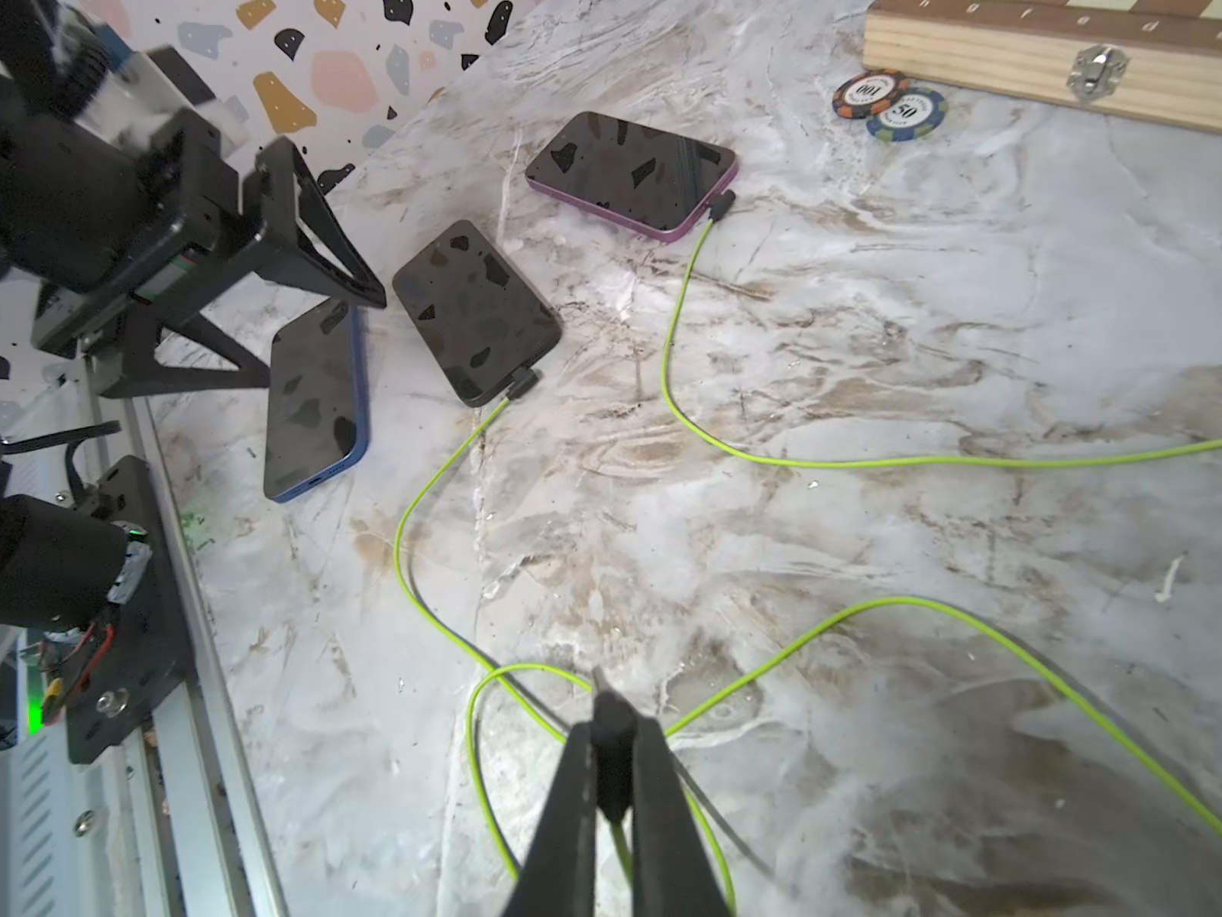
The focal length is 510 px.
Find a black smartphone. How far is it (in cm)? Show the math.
Position in the image: (486, 326)
Edges: (428, 347), (518, 273)
Size in pixels = √((518 − 428)² + (347 − 273)²) = 117 px
Physical size ≈ 7.2 cm
Distance = focal length × physical size ÷ size in pixels = 510 × 7.2 ÷ 117 = 31.4 cm
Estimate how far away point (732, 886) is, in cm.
16.6
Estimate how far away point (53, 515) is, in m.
0.285
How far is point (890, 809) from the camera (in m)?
0.162
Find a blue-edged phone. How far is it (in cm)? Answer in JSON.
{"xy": [318, 431], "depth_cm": 32.3}
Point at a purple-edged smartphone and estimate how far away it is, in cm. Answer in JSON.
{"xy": [634, 173], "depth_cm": 33.3}
